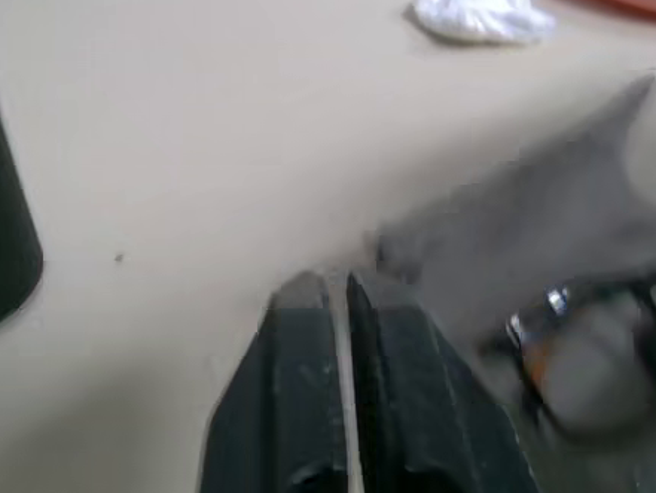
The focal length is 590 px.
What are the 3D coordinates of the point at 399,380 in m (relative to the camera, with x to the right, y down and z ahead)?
(0.008, 0.015, 0.067)

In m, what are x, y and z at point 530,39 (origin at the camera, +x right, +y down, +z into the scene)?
(0.117, -0.121, 0.348)

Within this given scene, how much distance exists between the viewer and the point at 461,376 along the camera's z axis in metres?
0.072

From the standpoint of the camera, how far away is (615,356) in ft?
0.605

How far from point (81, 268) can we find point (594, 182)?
0.208 meters

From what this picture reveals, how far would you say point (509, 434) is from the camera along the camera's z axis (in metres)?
0.066

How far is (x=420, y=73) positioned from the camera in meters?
0.322

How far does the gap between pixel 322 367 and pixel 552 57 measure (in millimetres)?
327

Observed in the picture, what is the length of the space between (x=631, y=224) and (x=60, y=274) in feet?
0.722

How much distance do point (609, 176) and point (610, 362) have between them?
0.341 feet

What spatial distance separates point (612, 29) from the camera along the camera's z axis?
37.0 cm

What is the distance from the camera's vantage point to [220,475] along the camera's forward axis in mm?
60

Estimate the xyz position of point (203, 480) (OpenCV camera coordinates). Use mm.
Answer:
(-13, 24, 60)

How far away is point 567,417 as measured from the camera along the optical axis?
169mm

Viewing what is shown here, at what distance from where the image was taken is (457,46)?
0.344 meters

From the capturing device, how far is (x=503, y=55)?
13.44 inches
